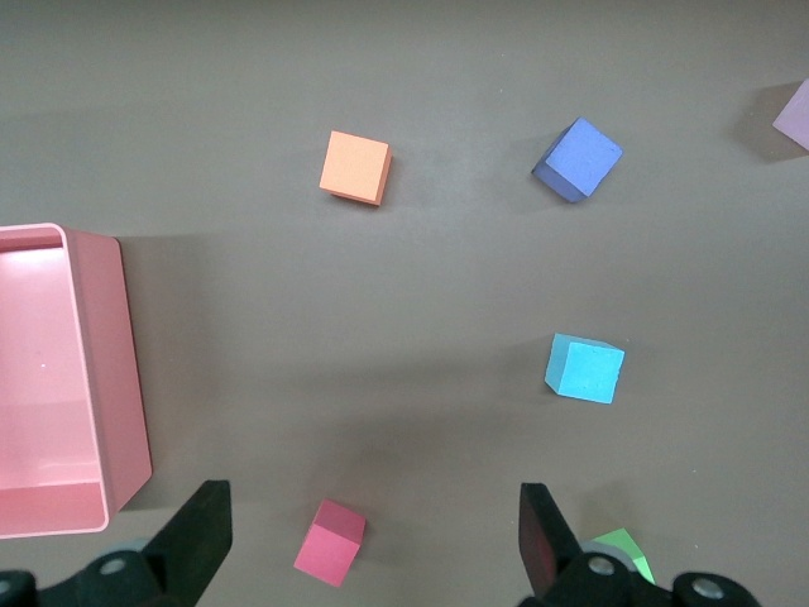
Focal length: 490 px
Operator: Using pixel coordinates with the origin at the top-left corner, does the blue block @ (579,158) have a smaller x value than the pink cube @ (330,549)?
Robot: No
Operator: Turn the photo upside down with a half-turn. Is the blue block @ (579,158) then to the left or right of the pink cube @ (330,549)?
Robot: Left
